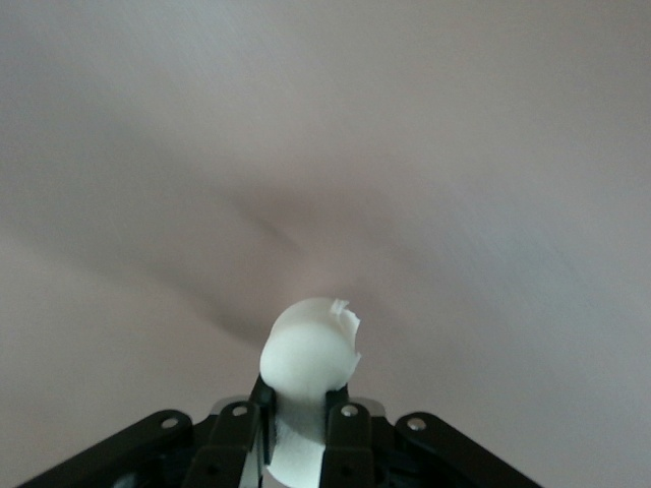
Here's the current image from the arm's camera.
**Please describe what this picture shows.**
A black two-fingered gripper holds a soft-looking, rounded white object with a ragged bit on one side, in front of a plain pale surface with faint shadows.

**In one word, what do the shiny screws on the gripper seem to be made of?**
Metal

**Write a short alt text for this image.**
A black gripper pinching a rounded white object against a plain, pale background.

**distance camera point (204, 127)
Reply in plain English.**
Roughly 7.0 inches.

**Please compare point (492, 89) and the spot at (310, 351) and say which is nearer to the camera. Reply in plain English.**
The spot at (310, 351), by the look of it.

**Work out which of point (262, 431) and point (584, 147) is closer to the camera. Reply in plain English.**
Point (262, 431) is closest.

